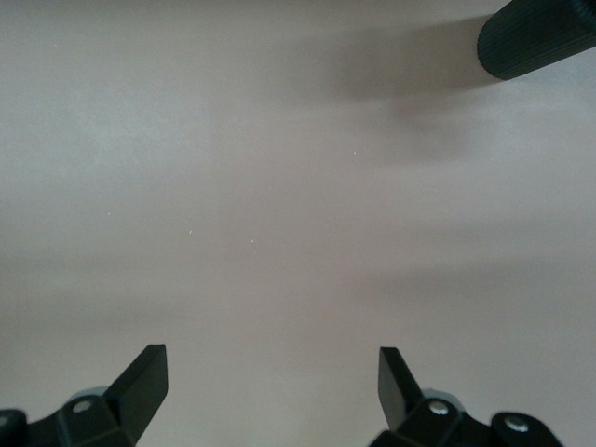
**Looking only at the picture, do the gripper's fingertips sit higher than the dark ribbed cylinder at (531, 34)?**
No

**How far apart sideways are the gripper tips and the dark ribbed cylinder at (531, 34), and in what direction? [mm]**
Right: 264 millimeters

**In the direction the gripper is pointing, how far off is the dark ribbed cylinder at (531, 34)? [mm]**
252 millimeters

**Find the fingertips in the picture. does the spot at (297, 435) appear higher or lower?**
Lower

